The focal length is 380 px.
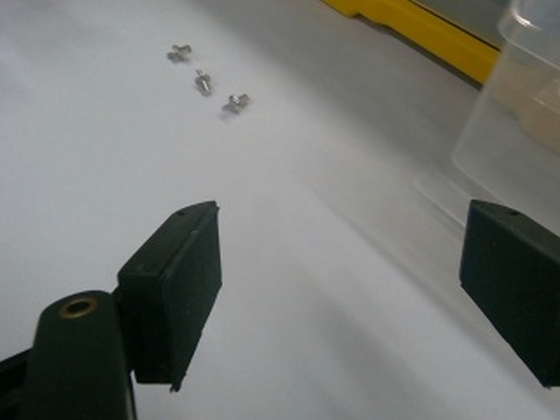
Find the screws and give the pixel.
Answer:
(207,83)

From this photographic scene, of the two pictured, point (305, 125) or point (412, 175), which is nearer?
point (412, 175)

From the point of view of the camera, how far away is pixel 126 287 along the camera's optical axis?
68 millimetres

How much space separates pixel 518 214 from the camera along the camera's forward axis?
0.087 m

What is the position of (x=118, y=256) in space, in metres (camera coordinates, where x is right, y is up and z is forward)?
(-0.070, -0.020, 0.171)

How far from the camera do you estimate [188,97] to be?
8.87 inches

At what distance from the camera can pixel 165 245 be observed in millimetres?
77

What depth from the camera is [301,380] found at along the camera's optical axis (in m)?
0.141

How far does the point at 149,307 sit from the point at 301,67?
0.204 meters

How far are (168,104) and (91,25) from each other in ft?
0.326

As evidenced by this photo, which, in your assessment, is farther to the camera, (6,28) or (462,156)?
(6,28)

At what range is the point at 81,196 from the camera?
189 mm

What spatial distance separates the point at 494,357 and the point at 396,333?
0.126ft

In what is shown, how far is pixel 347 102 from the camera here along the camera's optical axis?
0.220 metres

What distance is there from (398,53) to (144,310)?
9.27 inches

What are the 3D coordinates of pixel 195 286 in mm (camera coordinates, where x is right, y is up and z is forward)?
(-17, -16, 80)

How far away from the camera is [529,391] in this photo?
0.135 m

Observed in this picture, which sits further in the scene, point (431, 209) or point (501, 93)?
point (501, 93)
